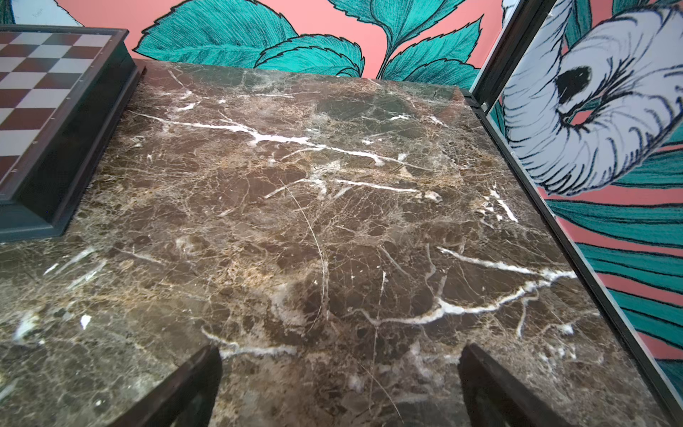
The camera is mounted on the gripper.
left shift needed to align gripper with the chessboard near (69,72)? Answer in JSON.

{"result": true}

